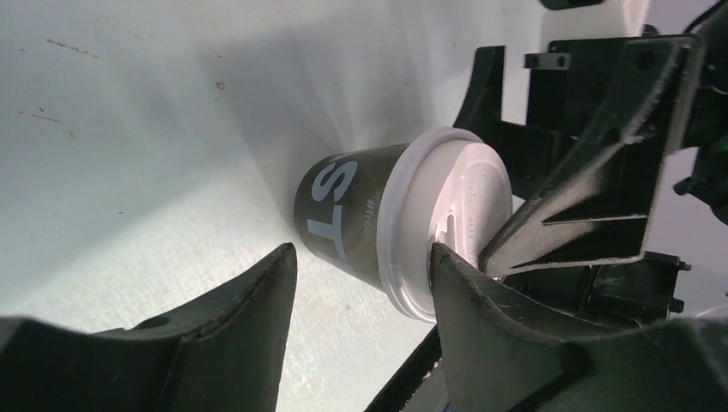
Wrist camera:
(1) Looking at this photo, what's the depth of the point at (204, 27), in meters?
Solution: 0.172 meters
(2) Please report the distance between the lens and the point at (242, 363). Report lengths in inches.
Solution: 3.3 inches
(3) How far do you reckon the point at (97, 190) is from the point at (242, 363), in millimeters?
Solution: 114 millimeters
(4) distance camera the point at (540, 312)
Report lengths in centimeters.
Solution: 7.8 centimeters
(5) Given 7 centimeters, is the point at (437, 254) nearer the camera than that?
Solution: Nope
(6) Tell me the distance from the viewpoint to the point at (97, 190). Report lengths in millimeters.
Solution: 149 millimeters
